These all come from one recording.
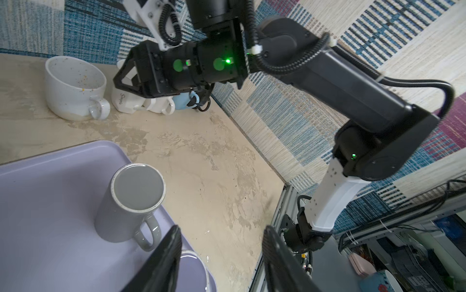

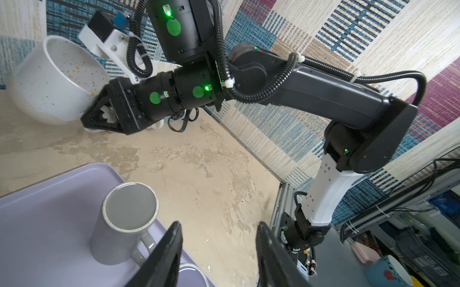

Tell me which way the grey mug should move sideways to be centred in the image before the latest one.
Right

